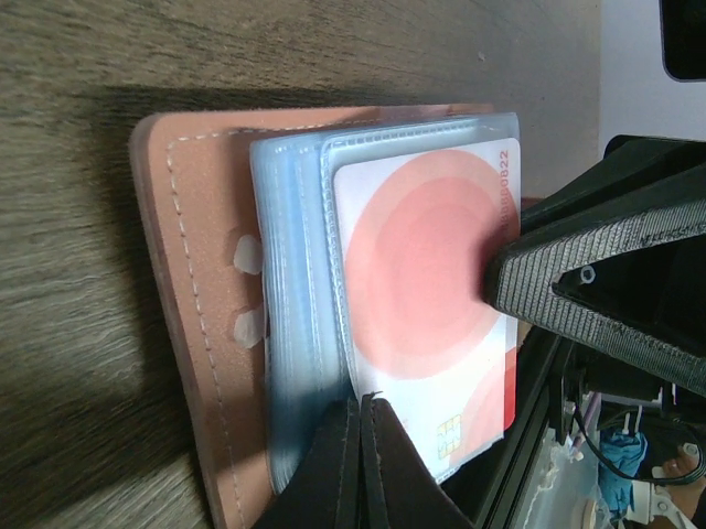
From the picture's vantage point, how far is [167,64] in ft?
0.21

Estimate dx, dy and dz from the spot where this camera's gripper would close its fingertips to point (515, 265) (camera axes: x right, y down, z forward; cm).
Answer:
(3.7, -3.5, 0.9)

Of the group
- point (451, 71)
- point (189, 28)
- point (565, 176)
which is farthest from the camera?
point (565, 176)

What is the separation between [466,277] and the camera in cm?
10.6

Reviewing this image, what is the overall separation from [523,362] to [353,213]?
0.25 m

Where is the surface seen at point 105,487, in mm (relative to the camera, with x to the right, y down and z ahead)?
(-36, 31, 60)

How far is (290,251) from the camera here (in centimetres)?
7.2

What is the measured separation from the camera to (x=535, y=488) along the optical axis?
0.933 ft

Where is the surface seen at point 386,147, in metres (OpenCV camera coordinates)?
(0.006, -0.023, 0.084)

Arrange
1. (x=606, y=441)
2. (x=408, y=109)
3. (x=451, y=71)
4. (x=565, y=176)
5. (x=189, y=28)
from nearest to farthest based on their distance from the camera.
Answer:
(x=189, y=28) < (x=408, y=109) < (x=451, y=71) < (x=565, y=176) < (x=606, y=441)

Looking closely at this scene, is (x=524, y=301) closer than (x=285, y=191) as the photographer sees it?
No

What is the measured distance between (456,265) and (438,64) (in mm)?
81

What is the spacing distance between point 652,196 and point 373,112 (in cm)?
7.0

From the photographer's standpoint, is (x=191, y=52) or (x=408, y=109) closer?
(x=191, y=52)

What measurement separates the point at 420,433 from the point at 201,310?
6.7 cm

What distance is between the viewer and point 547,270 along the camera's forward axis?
0.341 ft

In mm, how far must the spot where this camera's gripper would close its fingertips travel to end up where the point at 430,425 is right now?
22

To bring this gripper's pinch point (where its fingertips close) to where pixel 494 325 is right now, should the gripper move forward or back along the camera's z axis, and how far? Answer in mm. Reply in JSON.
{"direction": "forward", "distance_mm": 23}

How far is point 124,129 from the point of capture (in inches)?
2.37

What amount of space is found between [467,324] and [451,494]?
5.18 inches

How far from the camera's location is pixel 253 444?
7.6cm

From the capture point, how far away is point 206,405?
0.07m

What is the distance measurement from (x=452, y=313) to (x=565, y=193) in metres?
0.05

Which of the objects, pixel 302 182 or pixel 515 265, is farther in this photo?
pixel 515 265

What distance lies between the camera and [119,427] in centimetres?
6.2

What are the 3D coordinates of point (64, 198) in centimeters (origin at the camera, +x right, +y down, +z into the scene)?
(-3.7, -0.9, 5.4)

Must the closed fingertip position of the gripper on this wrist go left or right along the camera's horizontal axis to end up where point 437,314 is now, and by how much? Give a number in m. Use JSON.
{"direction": "right", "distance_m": 0.018}
